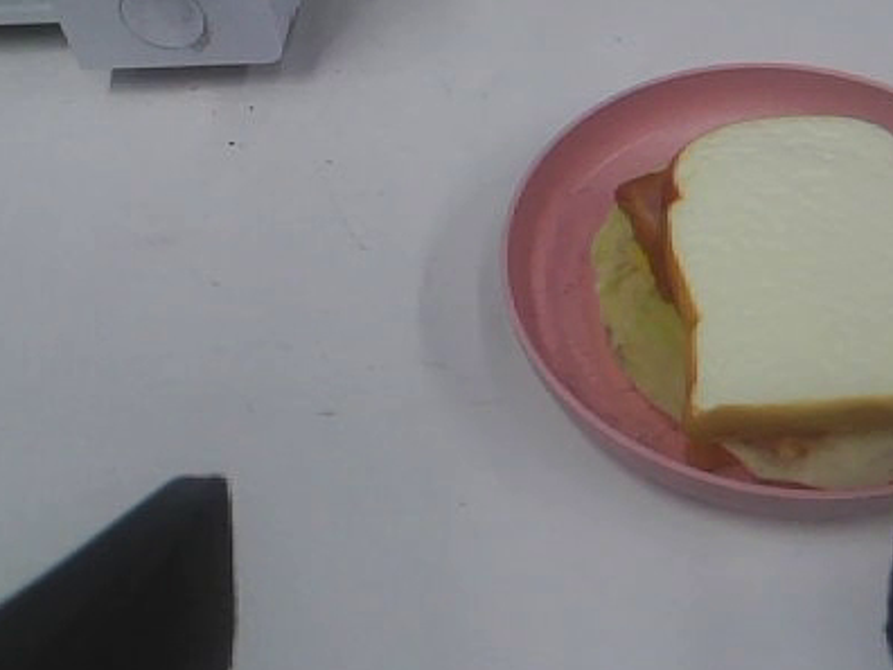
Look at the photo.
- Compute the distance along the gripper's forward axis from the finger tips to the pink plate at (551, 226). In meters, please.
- Close to 0.333 meters.
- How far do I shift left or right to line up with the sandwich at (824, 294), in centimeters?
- Best guess: 9.5 centimeters to the right.
